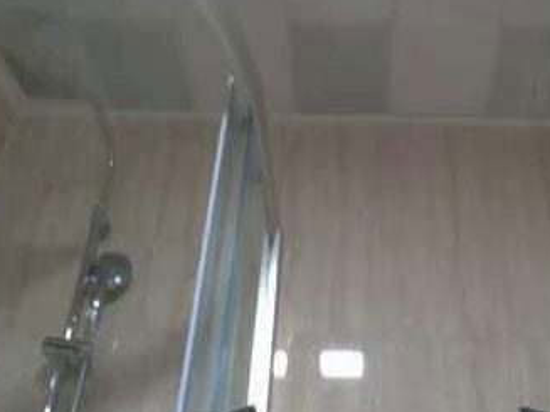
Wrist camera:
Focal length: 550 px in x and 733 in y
Estimate how far the point at [118, 221] lies from the point at [370, 236] in the physical scene. [centimetres] Reply in plain English. approx 68cm
depth from camera for the point at [370, 236]
[centimetres] Reply in plain English. About 146cm from the camera.
What distance is the point at [523, 234] from the camera at? [centimetres] Reply in plain English. 142cm from the camera.
